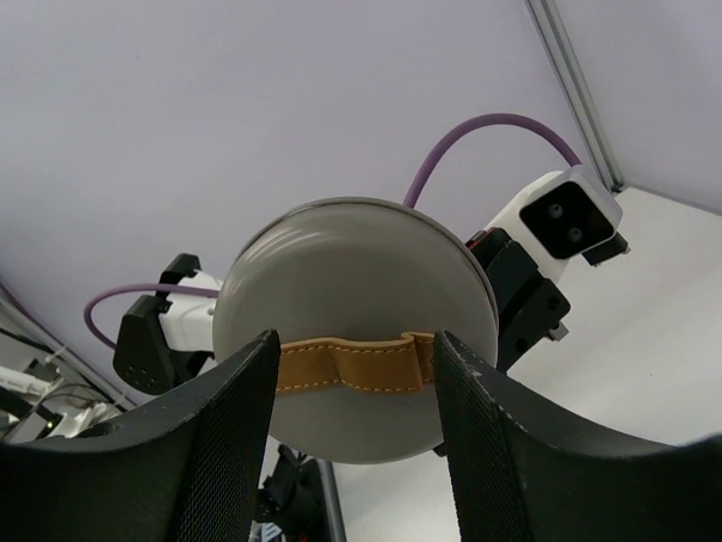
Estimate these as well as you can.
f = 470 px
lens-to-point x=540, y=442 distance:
6.7 centimeters.
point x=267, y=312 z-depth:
15.7 centimeters.
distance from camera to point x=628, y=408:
53.9 centimeters.
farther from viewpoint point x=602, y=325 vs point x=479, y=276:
Point x=602, y=325.
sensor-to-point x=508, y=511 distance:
7.3 centimeters.
